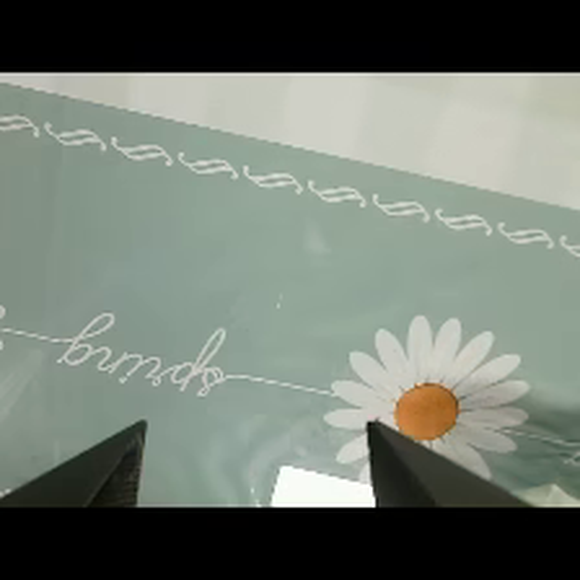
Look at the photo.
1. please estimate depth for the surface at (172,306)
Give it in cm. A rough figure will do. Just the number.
35
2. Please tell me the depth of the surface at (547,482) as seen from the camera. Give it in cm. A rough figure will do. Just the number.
38
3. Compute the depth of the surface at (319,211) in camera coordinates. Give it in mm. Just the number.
329
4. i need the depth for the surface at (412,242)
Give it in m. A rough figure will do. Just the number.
0.33
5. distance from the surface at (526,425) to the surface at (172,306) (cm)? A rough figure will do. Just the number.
23
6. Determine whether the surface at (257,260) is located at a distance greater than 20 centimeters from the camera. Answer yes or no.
Yes
